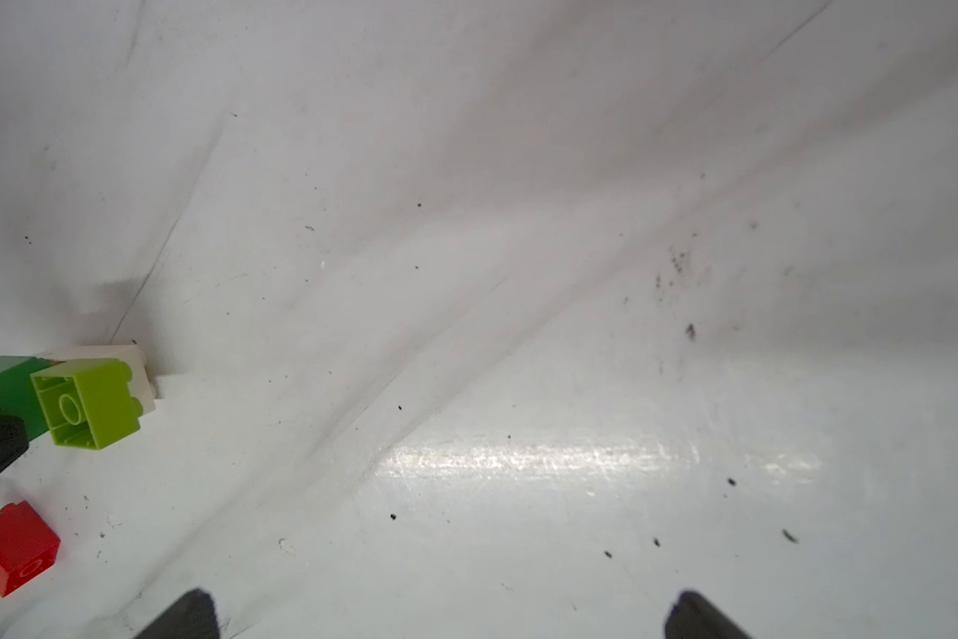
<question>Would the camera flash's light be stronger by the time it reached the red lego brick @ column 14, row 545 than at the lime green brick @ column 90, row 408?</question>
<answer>no</answer>
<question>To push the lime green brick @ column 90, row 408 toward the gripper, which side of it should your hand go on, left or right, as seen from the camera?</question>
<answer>left</answer>
